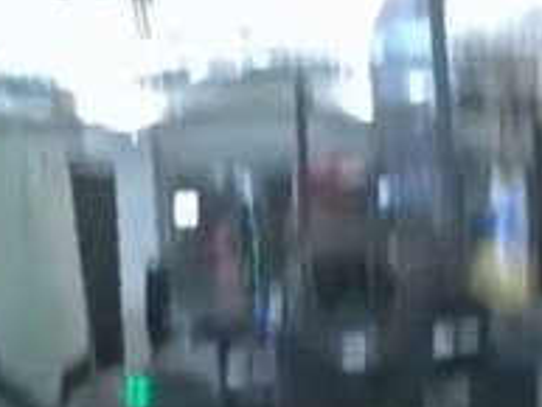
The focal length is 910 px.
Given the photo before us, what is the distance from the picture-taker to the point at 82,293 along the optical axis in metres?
4.571

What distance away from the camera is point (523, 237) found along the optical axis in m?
1.601

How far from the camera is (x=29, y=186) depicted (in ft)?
15.101

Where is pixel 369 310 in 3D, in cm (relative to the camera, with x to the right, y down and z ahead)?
(7.1, 7.7, 64.7)

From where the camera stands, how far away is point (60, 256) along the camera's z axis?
4586 mm

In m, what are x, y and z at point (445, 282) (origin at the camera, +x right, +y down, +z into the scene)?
(0.128, 0.058, 0.661)

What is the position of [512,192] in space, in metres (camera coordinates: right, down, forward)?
(0.429, -0.017, 1.612)

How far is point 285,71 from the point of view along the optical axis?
4.364 meters

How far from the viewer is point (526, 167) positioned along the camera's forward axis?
1.634 m

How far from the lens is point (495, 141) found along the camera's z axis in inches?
64.31

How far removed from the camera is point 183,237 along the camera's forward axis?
445.2 centimetres

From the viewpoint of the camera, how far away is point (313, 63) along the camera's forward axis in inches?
170.37
